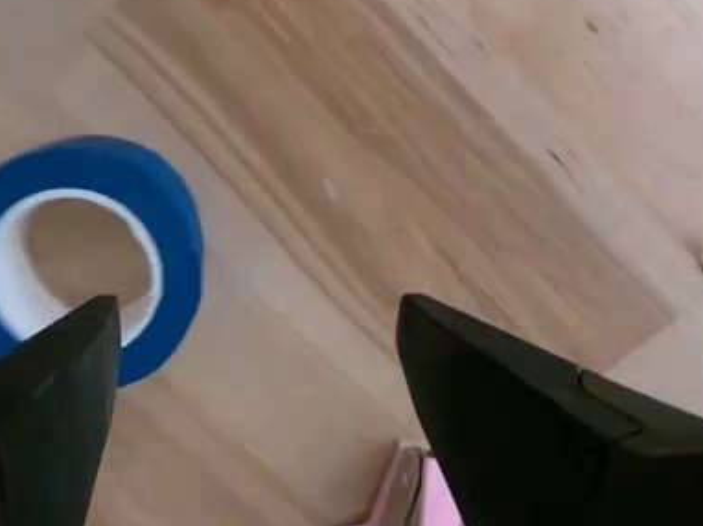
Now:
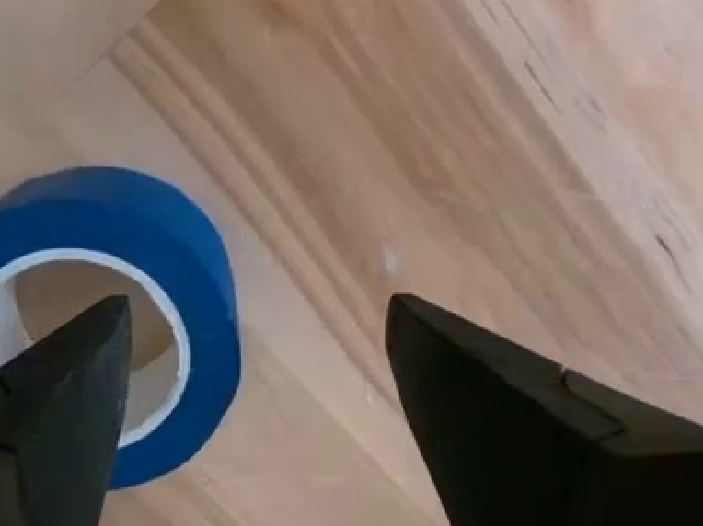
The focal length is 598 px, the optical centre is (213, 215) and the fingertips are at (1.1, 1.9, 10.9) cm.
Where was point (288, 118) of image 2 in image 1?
[234, 78]
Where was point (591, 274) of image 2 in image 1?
[499, 188]
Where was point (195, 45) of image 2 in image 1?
[155, 25]
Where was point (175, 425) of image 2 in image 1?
[153, 333]
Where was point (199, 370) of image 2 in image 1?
[170, 288]
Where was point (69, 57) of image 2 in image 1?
[57, 44]
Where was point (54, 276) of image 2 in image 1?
[52, 212]
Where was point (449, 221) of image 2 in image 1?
[375, 152]
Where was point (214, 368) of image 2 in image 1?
[182, 285]
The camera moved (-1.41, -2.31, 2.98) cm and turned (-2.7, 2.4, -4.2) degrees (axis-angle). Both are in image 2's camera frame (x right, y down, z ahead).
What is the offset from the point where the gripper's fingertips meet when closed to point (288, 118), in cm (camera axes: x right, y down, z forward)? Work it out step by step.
Same point in image 1: (234, 78)
Lens distortion: small
With the camera's turn undone = (234, 78) rotated by (2.7, -2.4, 4.2) degrees = (220, 49)
Shift in y = 49 − 118 = -69 px
Pixels from centre = 49 − 215 = -166 px
Depth = (focal length × move down − pixels from centre × move ahead) / shift = (598 × (-2.31) − (-166) × 2.98) / (-69) = (-1381.38 − (-494.68)) / (-69) = -886.7 / (-69) = 12.9 cm
Right of the camera = (x − centre x) × depth / focal length = (288 − 213) × 12.9 / 598 = 1.6 cm
Down from the camera = (y − centre y) × depth / focal length = (118 − 215) × 12.9 / 598 = -2.1 cm
From the fingertips = (right, down, depth) − fingertips = (1.6, -2.1, 12.9) − (1.1, 1.9, 10.9) = (0.5, -4.0, 2.0) cm
Between the fingers? no
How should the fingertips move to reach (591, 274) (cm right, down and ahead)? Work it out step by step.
Same point in image 1: (499, 188)
Lens distortion: small
With the camera's turn undone = (499, 188) rotated by (2.7, -2.4, 4.2) degrees = (472, 180)
Shift in x = 472 − 591 = -119 px
Pixels from centre = 472 − 213 = 259 px
Depth = (focal length × move right − pixels from centre × move ahead) / shift = (598 × (-1.41) − 259 × 2.98) / (-119) = (-843.18 − 771.82) / (-119) = -1615 / (-119) = 13.6 cm
Right of the camera = (x − centre x) × depth / focal length = (591 − 213) × 13.6 / 598 = 8.6 cm
Down from the camera = (y − centre y) × depth / focal length = (274 − 215) × 13.6 / 598 = 1.3 cm
From the fingertips = (right, down, depth) − fingertips = (8.6, 1.3, 13.6) − (1.1, 1.9, 10.9) = (7.5, -0.6, 2.7) cm
Between the fingers? no
